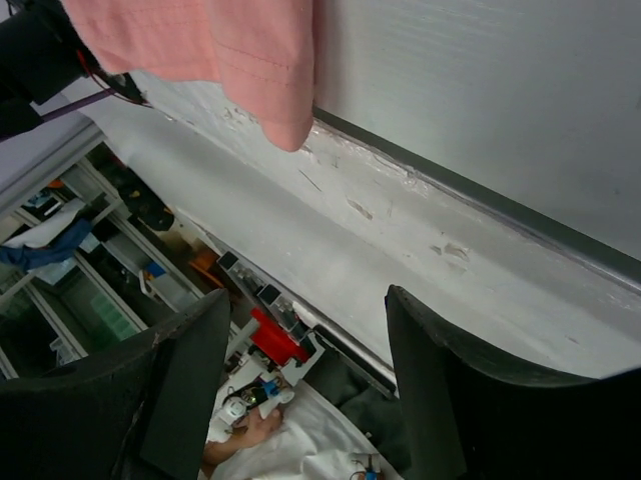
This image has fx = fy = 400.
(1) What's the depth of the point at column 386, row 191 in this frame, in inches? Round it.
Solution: 7 in
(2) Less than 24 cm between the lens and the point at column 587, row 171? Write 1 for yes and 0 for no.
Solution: 1
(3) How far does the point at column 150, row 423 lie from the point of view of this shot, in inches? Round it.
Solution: 3 in
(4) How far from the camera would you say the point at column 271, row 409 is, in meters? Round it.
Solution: 0.76 m
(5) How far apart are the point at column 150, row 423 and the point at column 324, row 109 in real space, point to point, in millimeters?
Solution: 139 mm
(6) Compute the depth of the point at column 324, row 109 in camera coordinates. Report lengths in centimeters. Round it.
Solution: 17 cm
